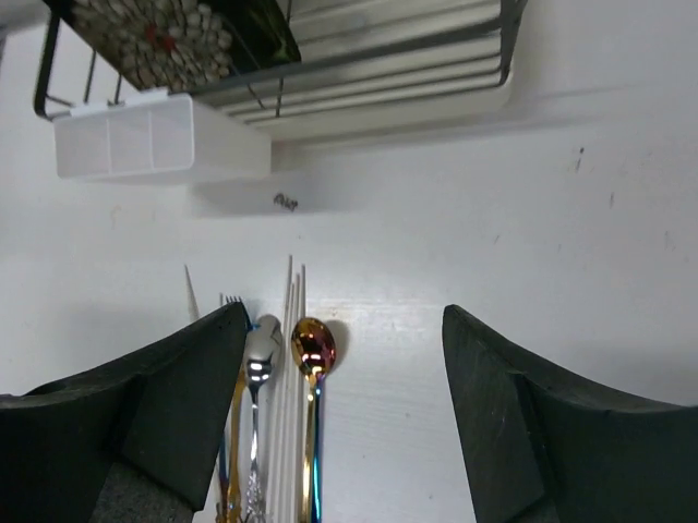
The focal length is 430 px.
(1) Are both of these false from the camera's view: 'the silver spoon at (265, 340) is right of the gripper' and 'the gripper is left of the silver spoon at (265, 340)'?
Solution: yes
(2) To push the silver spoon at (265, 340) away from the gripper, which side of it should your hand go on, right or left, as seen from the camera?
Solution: right
